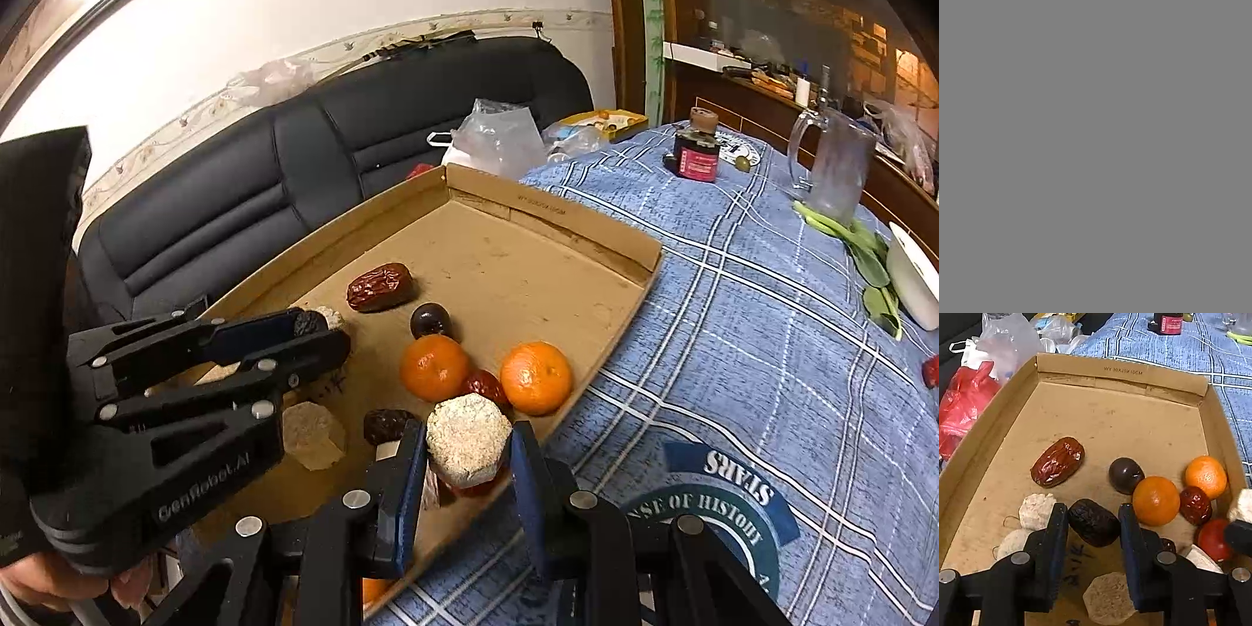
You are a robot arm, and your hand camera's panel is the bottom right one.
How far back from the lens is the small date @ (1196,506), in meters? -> It's about 0.157 m away.
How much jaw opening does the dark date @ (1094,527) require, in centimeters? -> 1.9 cm wide.
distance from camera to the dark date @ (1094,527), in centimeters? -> That's 11.1 cm.
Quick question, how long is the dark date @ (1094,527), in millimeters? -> Maybe 28 mm.
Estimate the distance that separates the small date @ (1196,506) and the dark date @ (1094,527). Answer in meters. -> Approximately 0.084 m.
